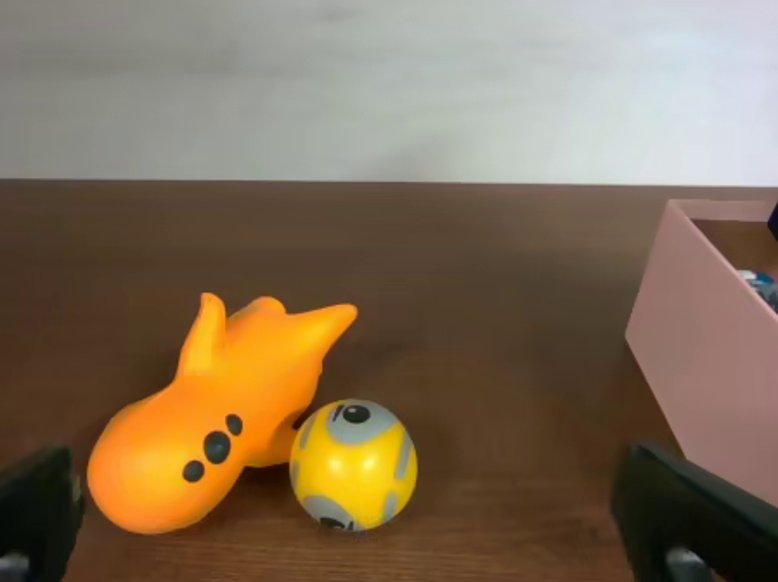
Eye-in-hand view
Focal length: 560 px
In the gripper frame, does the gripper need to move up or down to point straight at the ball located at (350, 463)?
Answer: down
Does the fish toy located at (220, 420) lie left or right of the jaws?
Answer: left
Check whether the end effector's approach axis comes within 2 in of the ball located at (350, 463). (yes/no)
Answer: no
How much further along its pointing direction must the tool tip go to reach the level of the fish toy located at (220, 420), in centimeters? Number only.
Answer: 12.6
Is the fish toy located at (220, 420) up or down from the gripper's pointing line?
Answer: down
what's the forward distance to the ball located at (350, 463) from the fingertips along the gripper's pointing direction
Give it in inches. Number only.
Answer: 4.3
